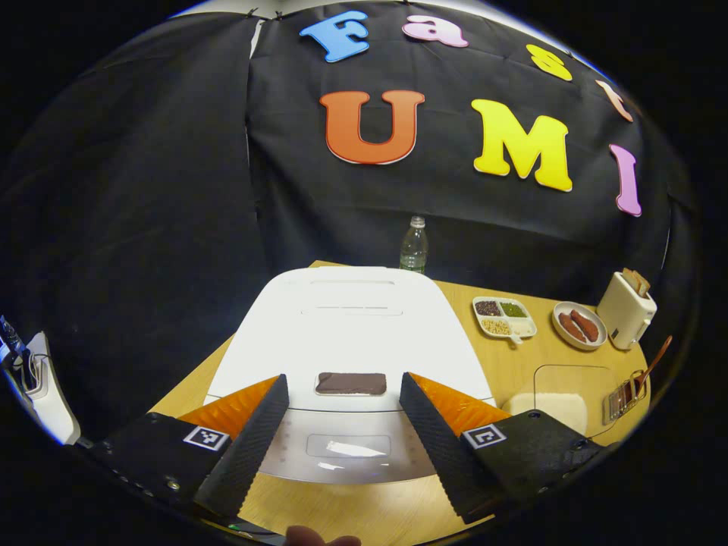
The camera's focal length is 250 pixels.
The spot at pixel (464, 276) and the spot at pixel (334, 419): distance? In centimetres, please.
64.5 centimetres.
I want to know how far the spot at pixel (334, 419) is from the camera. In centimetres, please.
13.4 centimetres.
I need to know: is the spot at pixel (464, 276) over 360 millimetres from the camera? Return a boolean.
True
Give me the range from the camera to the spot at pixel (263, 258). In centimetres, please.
77.7 centimetres.
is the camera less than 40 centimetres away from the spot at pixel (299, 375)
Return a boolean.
True
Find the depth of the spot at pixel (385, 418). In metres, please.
0.136 metres.
